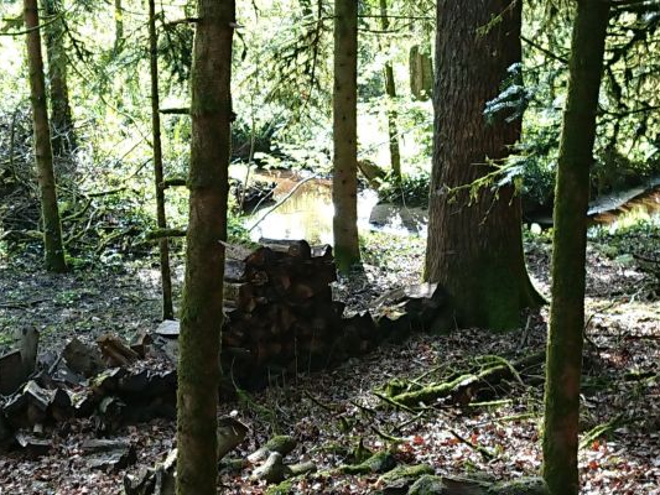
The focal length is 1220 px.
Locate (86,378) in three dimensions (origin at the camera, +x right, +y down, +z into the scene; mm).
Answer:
(-1750, 942, 8874)

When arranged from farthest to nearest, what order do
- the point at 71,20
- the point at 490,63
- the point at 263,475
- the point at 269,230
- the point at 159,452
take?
the point at 269,230 → the point at 71,20 → the point at 490,63 → the point at 159,452 → the point at 263,475

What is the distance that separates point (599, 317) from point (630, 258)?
10.1 feet

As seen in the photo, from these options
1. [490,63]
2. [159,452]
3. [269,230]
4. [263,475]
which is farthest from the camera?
[269,230]

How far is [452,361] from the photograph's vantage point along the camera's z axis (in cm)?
896

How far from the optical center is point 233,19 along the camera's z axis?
14.4ft

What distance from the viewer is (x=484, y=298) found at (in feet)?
34.0

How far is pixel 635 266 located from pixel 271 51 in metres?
4.68

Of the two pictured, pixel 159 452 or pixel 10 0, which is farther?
pixel 10 0

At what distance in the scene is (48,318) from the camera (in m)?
12.0

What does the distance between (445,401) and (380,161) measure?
634 inches

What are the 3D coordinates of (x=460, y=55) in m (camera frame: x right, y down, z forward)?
(1.07, -1.57, 9.89)

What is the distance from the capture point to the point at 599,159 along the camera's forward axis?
764 centimetres

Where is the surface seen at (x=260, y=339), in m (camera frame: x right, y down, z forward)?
(-0.50, 0.68, 8.98)

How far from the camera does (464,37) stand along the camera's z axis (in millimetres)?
9808

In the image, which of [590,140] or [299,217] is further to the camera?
[299,217]

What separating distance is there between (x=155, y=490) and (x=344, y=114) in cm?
709

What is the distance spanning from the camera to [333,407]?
821 centimetres

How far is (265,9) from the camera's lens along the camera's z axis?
1855cm

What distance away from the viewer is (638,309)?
1040cm

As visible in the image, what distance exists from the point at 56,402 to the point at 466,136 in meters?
4.03

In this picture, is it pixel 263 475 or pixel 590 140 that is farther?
pixel 263 475

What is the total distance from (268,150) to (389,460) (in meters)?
17.7
